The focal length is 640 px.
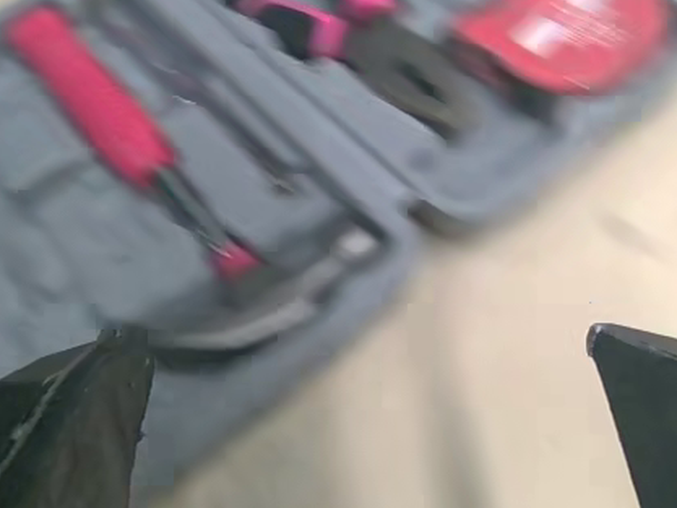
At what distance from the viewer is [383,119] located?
0.222m

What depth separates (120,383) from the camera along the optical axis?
0.278 ft

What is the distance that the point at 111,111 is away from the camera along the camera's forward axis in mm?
222

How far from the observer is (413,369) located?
19.0 cm

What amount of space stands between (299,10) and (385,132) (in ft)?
0.204

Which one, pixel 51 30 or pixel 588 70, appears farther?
pixel 51 30

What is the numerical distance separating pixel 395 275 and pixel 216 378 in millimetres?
59

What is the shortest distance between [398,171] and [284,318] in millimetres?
60

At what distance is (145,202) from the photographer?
0.218 metres

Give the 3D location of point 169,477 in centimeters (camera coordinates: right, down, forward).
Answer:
(-4.6, 6.1, 16.9)

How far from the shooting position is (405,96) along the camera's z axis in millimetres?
223

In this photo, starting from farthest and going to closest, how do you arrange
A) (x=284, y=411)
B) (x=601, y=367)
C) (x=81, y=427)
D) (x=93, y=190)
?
(x=93, y=190) → (x=284, y=411) → (x=601, y=367) → (x=81, y=427)

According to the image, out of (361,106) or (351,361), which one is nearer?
(351,361)

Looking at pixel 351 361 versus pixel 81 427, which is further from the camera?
pixel 351 361

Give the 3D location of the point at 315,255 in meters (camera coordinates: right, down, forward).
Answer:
(-0.007, 0.001, 0.200)

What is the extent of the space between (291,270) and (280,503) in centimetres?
6.9

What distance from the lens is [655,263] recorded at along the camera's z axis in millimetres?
198

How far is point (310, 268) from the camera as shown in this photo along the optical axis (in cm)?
19.8

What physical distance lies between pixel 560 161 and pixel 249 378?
0.384ft

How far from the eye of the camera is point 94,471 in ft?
0.238

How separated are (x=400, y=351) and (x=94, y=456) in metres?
0.129

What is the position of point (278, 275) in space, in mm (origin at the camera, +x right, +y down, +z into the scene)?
(-19, 7, 198)

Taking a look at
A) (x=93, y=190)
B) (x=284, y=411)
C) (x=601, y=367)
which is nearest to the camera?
(x=601, y=367)
